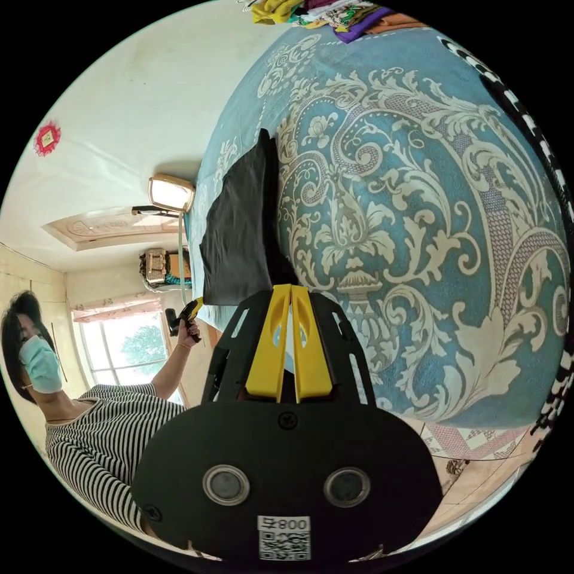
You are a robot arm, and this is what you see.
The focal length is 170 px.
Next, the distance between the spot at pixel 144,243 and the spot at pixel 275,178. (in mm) ~2577 mm
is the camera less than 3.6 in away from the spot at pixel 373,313 No.
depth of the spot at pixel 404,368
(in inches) That's 4.2 in.
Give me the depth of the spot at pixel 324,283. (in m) 0.174 m, roughly.
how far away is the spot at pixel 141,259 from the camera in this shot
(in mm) It's about 1993 mm away.
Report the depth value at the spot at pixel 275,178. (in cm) About 21.5 cm from the camera.
